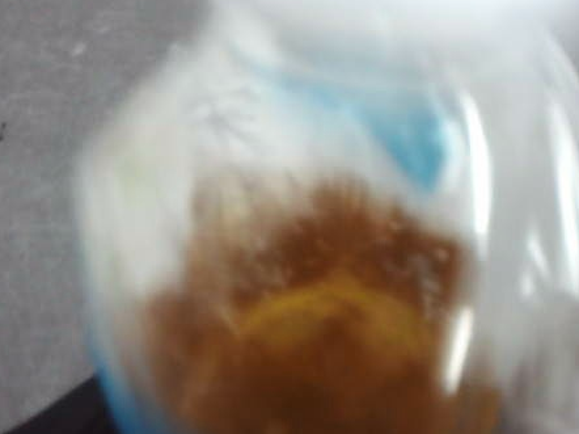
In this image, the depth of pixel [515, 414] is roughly 8.4 centimetres.
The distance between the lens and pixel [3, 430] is 24.8 centimetres.
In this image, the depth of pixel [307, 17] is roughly 47.3 centimetres.
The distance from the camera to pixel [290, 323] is 16.6 centimetres.
